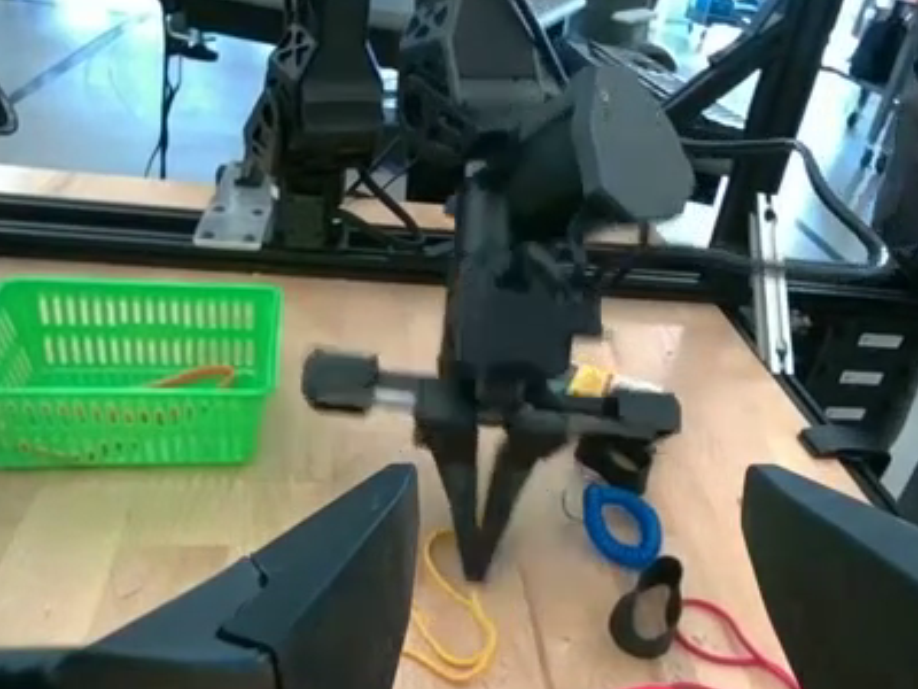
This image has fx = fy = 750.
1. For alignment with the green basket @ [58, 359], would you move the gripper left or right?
left
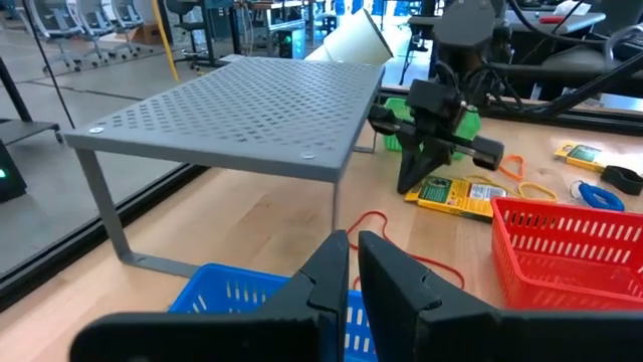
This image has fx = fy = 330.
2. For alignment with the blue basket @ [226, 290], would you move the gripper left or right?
left
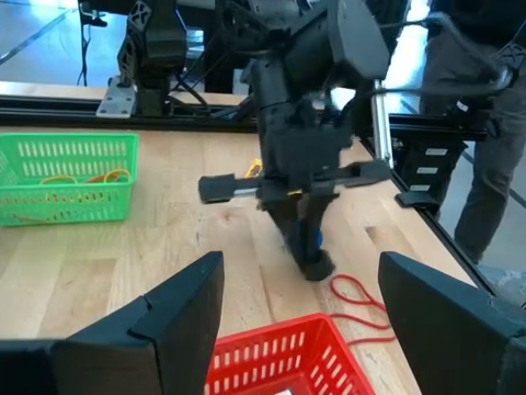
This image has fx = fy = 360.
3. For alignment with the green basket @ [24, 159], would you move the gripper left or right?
left
